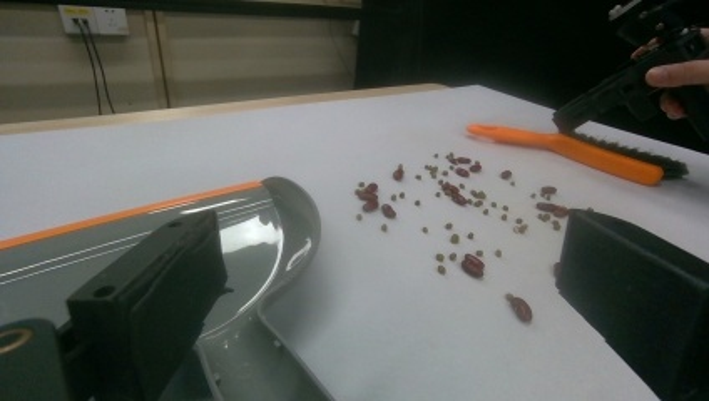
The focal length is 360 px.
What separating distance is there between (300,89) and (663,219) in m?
1.55

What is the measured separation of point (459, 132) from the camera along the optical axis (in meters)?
0.46

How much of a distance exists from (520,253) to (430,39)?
124.2cm

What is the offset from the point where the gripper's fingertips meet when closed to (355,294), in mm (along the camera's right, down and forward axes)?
(-9, 46, 91)

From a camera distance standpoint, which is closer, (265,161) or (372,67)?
(265,161)

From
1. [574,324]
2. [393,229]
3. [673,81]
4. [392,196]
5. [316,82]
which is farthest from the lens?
[316,82]

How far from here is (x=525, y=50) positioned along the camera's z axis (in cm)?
97.6

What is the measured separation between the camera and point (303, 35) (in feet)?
5.14

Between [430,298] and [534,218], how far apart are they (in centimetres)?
14.4

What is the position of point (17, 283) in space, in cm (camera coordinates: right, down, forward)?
(-16.6, 4.1, 17.8)

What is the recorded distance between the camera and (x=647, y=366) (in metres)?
0.07

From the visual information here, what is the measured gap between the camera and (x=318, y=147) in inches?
14.72

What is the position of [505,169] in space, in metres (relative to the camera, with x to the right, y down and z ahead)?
(0.157, -0.032, 0.377)

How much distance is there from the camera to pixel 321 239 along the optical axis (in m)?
0.24

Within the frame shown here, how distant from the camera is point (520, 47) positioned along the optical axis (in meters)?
0.99

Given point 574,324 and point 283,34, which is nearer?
point 574,324

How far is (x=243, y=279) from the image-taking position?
20.2cm

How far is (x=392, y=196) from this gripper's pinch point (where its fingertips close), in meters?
0.19

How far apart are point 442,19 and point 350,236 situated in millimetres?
1224

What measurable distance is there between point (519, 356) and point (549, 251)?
106mm

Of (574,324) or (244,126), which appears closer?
(574,324)

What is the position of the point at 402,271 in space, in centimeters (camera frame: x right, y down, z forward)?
(2.9, 4.4, 22.6)

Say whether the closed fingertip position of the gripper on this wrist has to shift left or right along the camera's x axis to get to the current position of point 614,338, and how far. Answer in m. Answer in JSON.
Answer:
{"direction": "right", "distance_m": 0.045}

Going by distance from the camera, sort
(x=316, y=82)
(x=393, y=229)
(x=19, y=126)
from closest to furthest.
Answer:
(x=393, y=229) → (x=19, y=126) → (x=316, y=82)

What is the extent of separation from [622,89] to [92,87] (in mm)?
1435

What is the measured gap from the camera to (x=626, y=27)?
38.2cm

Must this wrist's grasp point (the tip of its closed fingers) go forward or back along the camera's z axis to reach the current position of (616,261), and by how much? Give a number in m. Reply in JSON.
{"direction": "back", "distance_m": 0.038}
